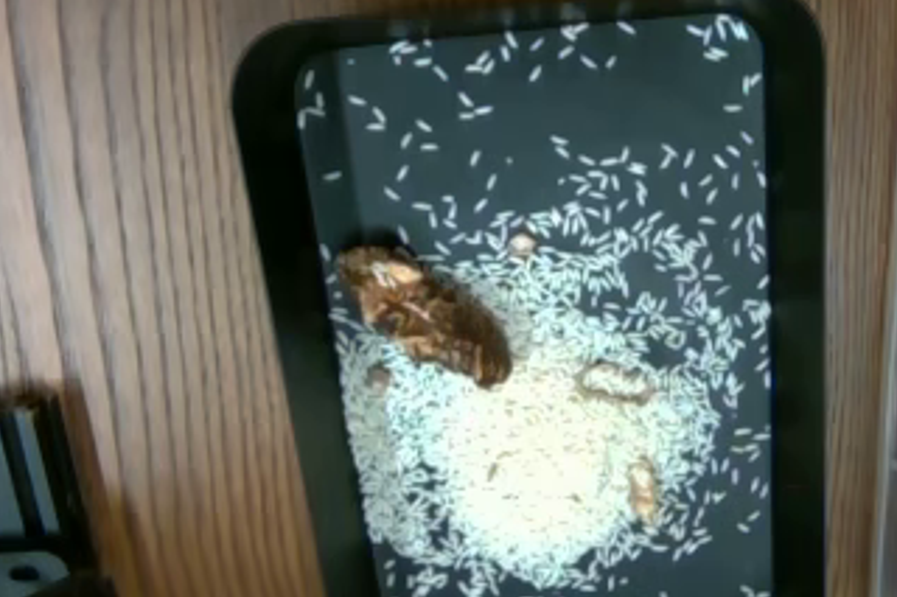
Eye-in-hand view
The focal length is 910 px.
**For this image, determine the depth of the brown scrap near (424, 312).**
12.9 inches

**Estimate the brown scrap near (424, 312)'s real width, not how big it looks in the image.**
1.1 inches

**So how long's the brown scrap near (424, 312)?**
3.0 inches

